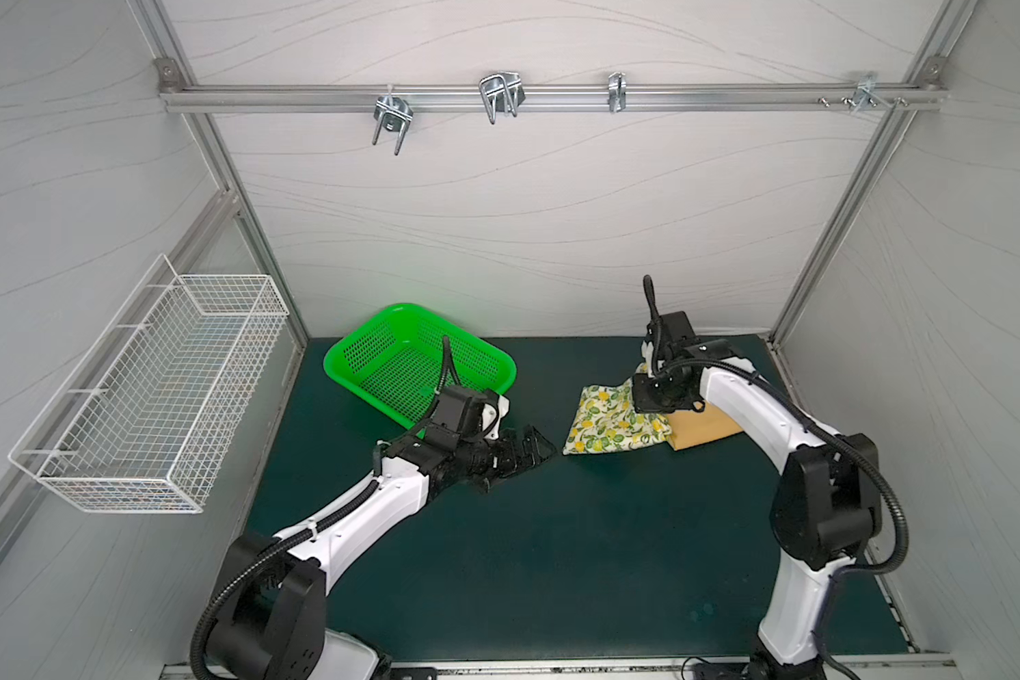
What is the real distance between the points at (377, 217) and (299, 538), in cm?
73.2
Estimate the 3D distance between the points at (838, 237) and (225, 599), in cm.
119.2
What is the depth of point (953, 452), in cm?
77.7
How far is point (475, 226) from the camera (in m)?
1.039
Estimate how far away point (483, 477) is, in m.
0.741
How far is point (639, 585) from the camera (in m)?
0.857
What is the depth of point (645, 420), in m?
0.940
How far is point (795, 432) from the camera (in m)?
0.551
